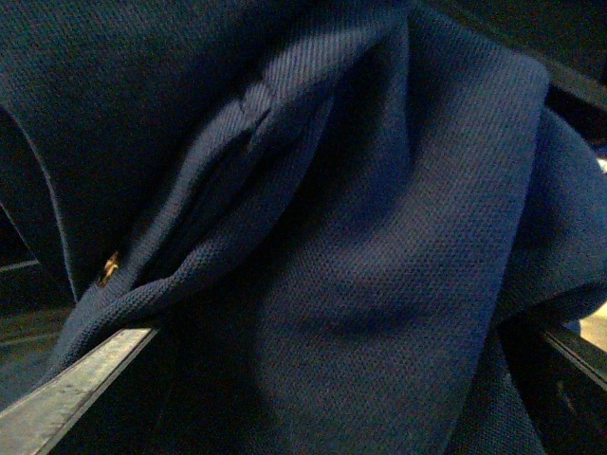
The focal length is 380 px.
depth offset the spot at pixel <171, 372> relative to the spot at pixel <159, 87>: 2cm
the spot at pixel <506, 103> distance to camera: 7cm
depth at the spot at pixel <506, 299>: 8cm
